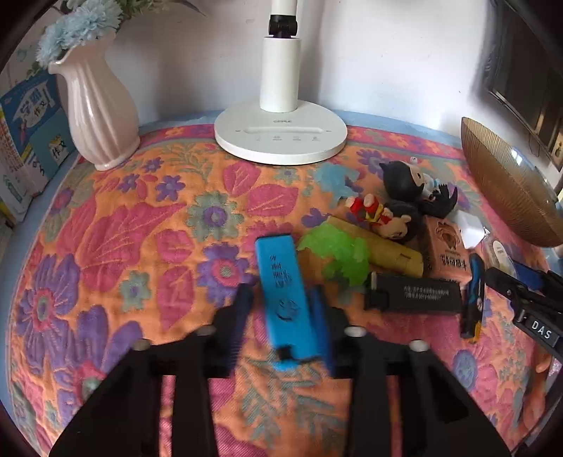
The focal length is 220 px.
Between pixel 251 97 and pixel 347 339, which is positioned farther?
pixel 251 97

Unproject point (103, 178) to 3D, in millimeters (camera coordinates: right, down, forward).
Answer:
(-204, -65, 184)

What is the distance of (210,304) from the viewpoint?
120 millimetres

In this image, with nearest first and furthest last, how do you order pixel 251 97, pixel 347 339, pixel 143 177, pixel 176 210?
pixel 347 339 → pixel 176 210 → pixel 143 177 → pixel 251 97

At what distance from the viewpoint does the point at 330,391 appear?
9.3cm

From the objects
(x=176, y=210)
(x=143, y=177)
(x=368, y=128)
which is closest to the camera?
(x=176, y=210)

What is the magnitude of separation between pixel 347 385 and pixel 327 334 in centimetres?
4.9

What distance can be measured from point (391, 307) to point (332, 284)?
1.58 inches

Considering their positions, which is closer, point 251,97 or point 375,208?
point 375,208

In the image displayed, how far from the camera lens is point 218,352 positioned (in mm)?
71

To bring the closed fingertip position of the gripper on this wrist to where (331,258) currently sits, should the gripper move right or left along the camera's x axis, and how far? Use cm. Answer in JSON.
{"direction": "right", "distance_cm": 3.1}

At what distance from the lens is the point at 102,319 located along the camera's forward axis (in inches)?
4.02

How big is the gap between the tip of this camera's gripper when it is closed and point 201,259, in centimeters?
5.5

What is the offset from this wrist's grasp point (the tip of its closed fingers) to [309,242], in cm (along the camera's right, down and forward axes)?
(1.9, -3.0, 0.3)

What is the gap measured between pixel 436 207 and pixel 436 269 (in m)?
0.058

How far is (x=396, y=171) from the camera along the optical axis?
16.3 centimetres

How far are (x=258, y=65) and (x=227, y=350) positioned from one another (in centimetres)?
35.1

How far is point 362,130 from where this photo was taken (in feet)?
0.844

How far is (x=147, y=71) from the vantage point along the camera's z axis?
8.70 inches

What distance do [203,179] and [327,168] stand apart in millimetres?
109

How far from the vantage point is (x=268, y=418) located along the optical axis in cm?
8.3

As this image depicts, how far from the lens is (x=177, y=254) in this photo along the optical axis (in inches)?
5.43

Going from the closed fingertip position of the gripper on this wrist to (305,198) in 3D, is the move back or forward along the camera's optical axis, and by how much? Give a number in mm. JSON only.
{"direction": "forward", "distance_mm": 45}

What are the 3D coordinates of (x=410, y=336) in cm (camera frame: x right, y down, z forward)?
(8.5, 6.6, 10.9)

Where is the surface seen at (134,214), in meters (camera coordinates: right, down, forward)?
(-0.124, -0.018, 0.155)

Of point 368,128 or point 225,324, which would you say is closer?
point 225,324

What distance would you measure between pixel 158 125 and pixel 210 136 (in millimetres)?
112
